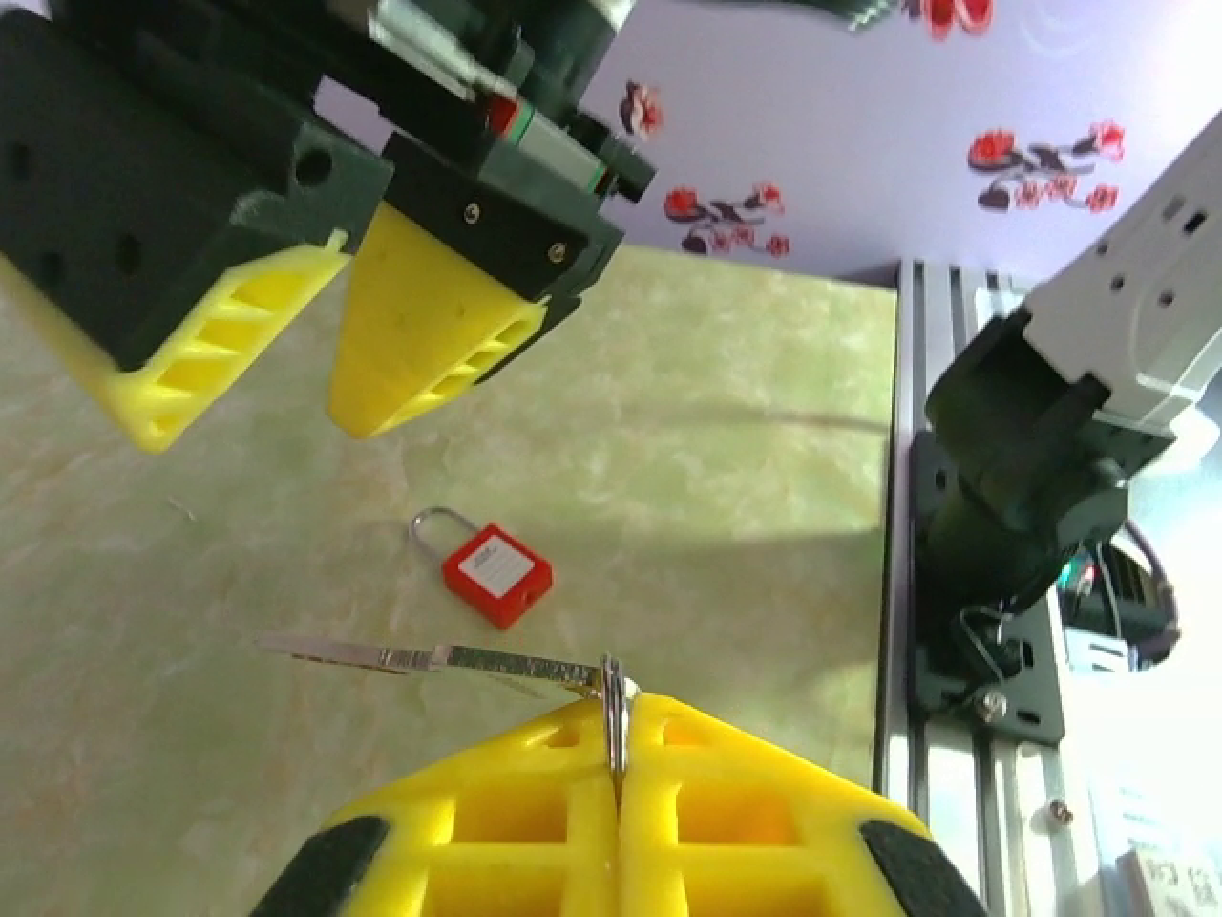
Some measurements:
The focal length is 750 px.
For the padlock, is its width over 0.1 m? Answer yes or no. No
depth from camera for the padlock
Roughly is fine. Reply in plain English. From where the picture was taken, the padlock is about 0.39 m away.
